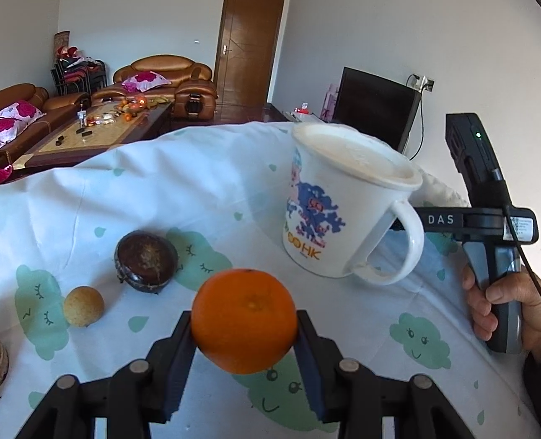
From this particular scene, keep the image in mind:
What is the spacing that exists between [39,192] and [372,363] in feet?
0.881

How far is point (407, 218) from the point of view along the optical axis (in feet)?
0.498

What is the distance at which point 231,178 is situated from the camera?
0.221 meters

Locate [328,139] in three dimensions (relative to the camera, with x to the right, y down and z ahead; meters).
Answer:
(0.044, -0.061, 0.184)

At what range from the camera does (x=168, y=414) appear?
0.055 meters

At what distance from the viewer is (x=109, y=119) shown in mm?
1336

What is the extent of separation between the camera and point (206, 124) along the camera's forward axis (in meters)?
2.860

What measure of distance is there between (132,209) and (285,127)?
0.199 metres

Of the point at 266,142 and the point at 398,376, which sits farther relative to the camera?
the point at 266,142

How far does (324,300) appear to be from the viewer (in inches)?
7.08

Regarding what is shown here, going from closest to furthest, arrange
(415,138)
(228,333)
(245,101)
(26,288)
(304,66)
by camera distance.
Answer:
(228,333) < (26,288) < (415,138) < (304,66) < (245,101)

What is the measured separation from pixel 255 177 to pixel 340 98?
1.731 meters

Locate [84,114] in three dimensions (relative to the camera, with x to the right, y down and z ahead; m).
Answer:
(-1.128, -0.716, 1.197)

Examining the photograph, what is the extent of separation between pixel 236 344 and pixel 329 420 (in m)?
0.044

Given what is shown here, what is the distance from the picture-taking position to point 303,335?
0.092 meters

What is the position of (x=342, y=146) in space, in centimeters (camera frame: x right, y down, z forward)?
(5.4, -5.6, 18.2)

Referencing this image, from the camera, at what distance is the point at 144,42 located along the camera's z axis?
2.744m

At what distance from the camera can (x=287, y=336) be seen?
92mm

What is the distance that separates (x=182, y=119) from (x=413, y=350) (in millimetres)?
3049

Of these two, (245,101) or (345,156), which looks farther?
(245,101)

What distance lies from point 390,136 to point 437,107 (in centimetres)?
32.9

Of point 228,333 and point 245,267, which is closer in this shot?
point 228,333

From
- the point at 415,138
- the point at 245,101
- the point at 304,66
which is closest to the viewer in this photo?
the point at 415,138
